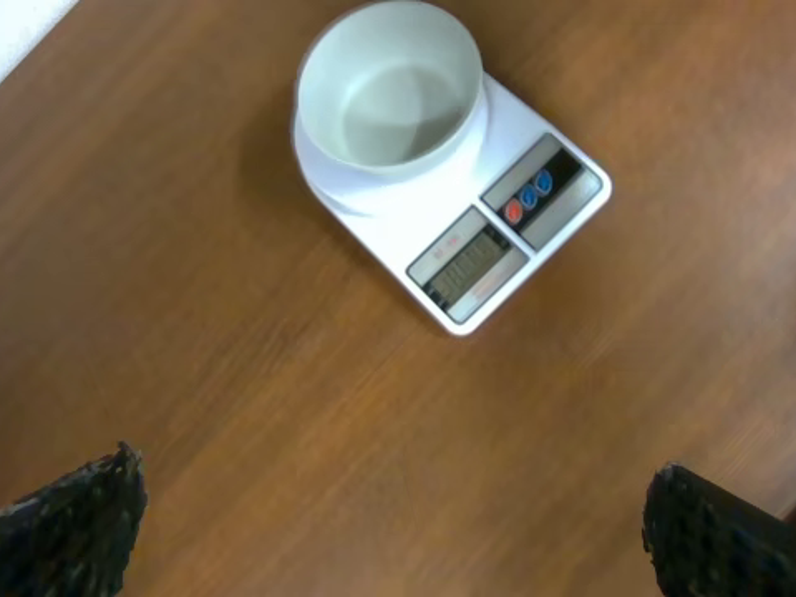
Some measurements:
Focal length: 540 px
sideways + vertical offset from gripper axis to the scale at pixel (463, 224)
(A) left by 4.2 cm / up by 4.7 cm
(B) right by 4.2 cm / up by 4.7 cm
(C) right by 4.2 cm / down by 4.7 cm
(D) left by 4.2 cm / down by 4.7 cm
(C) right by 4.2 cm / down by 4.7 cm
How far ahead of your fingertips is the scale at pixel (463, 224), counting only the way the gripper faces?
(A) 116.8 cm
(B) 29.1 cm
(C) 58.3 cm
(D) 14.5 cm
(B) 29.1 cm
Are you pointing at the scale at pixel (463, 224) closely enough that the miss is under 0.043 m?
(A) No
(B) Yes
(A) No
